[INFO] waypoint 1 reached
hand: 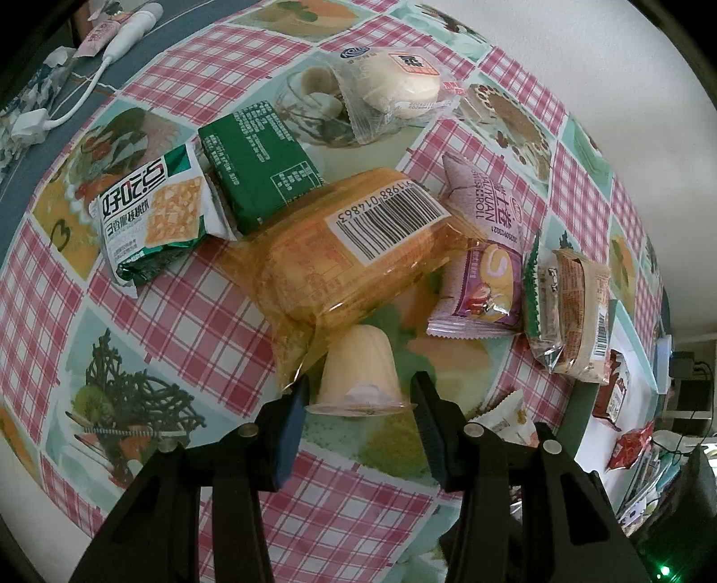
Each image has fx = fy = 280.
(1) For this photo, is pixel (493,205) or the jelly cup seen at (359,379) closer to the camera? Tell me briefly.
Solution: the jelly cup seen at (359,379)
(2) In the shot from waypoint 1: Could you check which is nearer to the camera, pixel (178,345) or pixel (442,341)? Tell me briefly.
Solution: Pixel (178,345) is in front.
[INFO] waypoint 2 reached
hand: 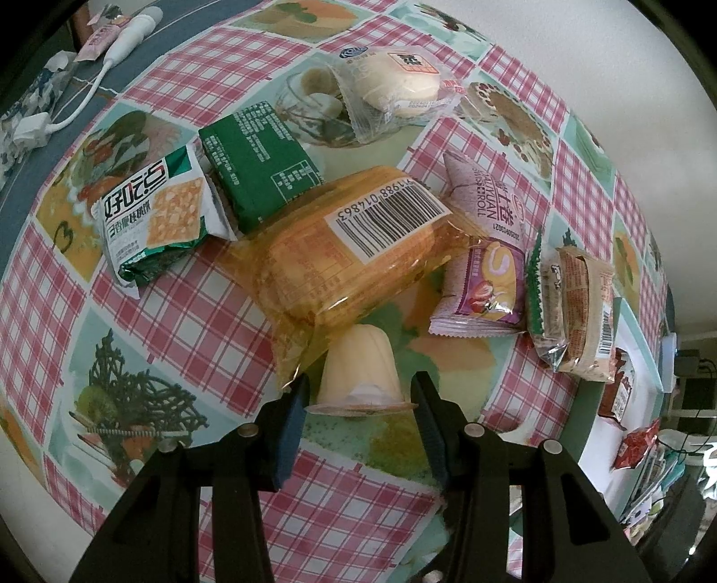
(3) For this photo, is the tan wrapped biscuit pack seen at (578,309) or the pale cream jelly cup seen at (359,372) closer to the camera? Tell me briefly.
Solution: The pale cream jelly cup, by the look of it.
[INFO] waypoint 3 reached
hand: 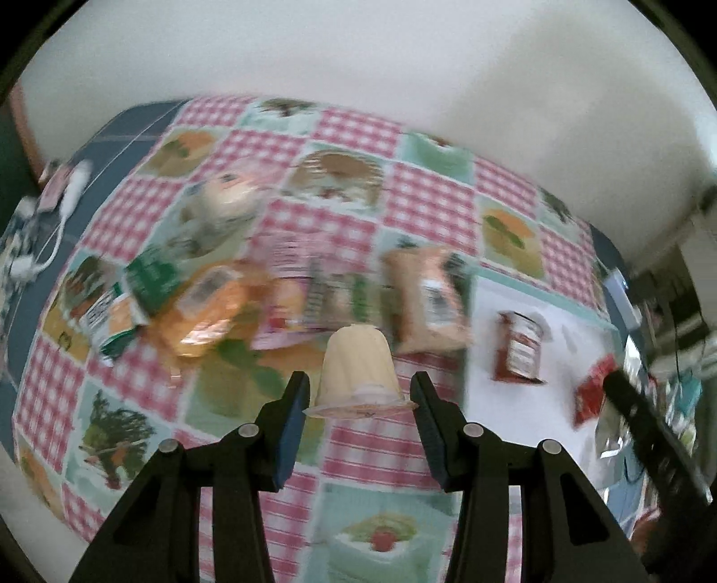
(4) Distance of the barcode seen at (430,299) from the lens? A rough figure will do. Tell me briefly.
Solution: Roughly 215 millimeters.
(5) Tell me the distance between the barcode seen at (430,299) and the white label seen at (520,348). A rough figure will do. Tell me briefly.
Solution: 107 millimeters or so.
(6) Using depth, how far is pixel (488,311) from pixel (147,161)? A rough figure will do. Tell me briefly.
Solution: Approximately 507 millimeters.
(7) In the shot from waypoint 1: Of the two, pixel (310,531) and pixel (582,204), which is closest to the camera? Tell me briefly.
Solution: Pixel (310,531) sits closer.
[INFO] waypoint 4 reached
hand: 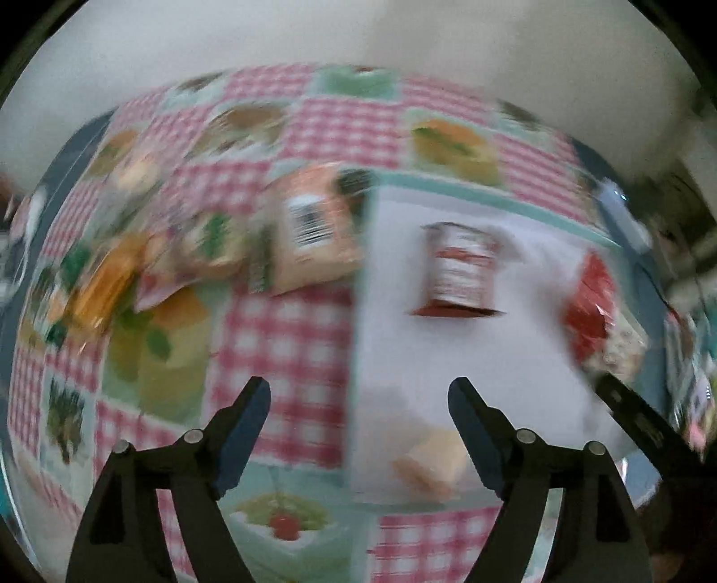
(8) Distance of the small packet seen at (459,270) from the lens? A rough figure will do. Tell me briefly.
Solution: Looks like 174 millimeters.
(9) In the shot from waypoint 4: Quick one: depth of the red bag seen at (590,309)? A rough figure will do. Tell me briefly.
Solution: It's about 155 millimeters away.
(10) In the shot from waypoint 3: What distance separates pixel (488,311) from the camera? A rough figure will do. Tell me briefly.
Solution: That's 267 millimeters.
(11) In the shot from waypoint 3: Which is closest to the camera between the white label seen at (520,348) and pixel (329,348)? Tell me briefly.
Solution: Pixel (329,348) is closer to the camera.
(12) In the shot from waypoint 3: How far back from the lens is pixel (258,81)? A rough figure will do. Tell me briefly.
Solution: Close to 341 millimeters.
